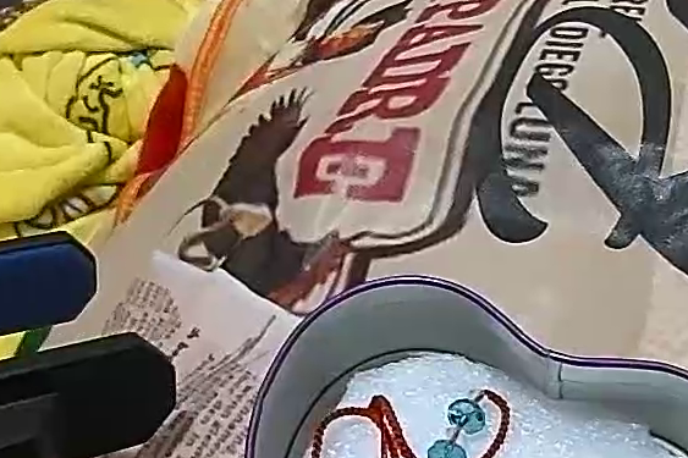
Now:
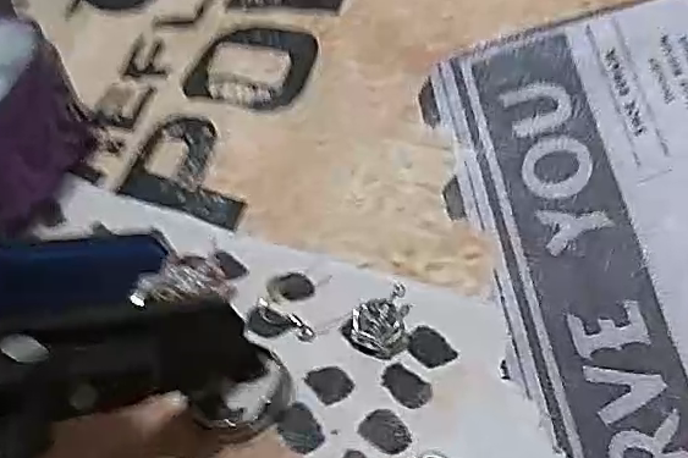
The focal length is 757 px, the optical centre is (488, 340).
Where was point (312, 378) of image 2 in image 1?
out of view
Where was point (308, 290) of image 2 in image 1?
out of view
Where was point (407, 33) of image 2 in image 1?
out of view
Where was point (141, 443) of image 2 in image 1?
out of view
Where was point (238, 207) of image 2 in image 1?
out of view
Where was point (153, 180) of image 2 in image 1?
out of view
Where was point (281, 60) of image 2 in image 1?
out of view
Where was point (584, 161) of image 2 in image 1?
out of view
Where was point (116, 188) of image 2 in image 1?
out of view
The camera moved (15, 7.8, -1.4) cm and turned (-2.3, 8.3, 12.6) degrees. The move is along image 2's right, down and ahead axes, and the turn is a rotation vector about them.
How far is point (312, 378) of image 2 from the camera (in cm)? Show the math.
Match in image 1: out of view, so can't triangulate
Depth ≈ 15.0 cm
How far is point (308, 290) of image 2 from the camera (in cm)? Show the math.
Match in image 1: out of view, so can't triangulate
Depth ≈ 16.1 cm
